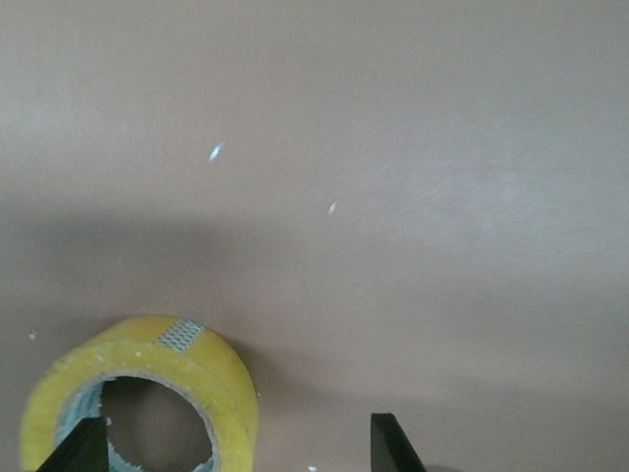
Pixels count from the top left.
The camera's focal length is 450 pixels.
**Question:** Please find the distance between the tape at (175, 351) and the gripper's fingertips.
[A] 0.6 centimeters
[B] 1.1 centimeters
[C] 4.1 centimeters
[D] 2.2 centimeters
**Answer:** C

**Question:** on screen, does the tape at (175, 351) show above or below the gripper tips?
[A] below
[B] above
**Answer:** B

